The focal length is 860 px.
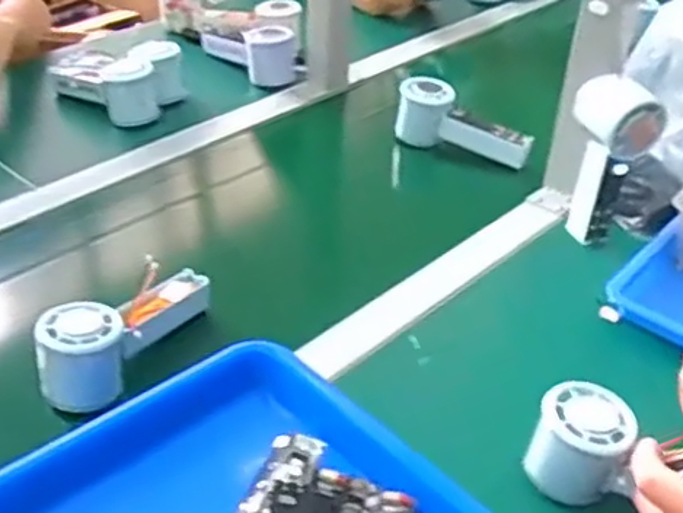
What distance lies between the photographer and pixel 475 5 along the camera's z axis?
1.33m

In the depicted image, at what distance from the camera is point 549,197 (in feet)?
2.81

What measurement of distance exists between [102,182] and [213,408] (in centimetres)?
30.3

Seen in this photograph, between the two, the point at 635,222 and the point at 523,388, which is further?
the point at 635,222

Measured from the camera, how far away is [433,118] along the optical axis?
3.068ft

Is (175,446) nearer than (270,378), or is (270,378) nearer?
(270,378)

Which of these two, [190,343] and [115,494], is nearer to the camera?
[115,494]

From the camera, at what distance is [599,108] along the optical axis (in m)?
0.76

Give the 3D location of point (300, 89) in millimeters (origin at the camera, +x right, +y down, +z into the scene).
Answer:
(-48, -197, 1018)

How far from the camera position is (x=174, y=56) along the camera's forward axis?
967 millimetres

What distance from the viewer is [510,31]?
180.0 cm

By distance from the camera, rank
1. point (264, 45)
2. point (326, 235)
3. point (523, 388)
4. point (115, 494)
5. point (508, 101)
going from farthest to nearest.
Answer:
point (508, 101) > point (326, 235) > point (264, 45) > point (523, 388) > point (115, 494)

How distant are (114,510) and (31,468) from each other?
84 mm

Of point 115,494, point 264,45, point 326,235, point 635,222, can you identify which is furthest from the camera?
point 326,235

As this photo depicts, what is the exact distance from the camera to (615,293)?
716 millimetres

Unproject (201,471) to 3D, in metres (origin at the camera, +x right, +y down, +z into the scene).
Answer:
(-0.109, 0.168, 0.670)

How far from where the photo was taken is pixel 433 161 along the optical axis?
96.7cm

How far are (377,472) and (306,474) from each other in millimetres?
51

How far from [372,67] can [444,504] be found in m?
0.74

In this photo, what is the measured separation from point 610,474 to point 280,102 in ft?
2.00

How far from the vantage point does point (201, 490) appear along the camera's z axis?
0.67 m

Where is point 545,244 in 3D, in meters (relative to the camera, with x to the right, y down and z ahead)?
(0.186, -0.011, 0.793)

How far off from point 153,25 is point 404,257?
52.4 centimetres
